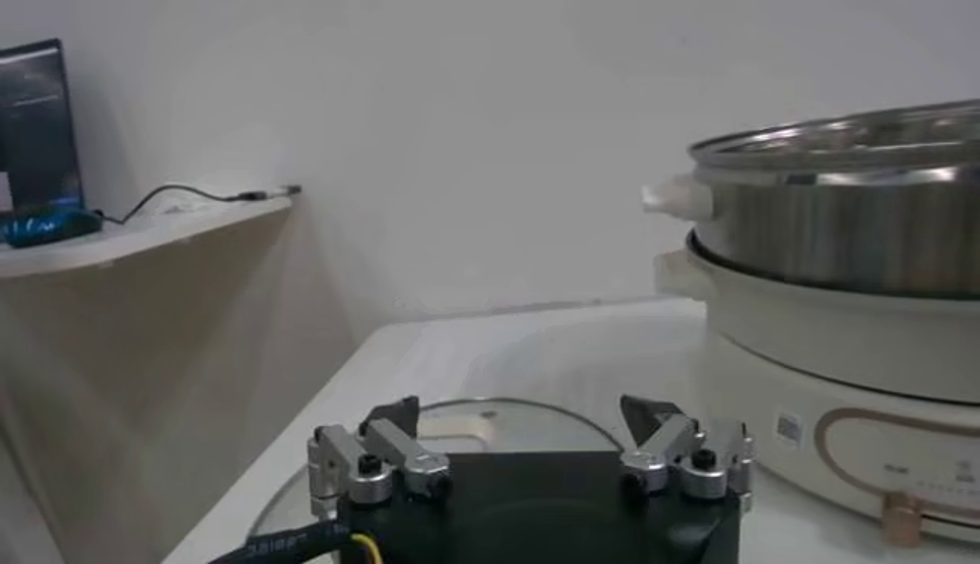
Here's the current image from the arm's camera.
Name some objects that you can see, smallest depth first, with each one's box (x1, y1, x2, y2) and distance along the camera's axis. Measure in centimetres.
stainless steel steamer pot: [645, 100, 980, 299]; 23.3 cm
white electric cooker: [657, 250, 980, 544]; 26.9 cm
glass lid: [250, 398, 622, 535]; 33.2 cm
black monitor: [0, 40, 84, 216]; 68.9 cm

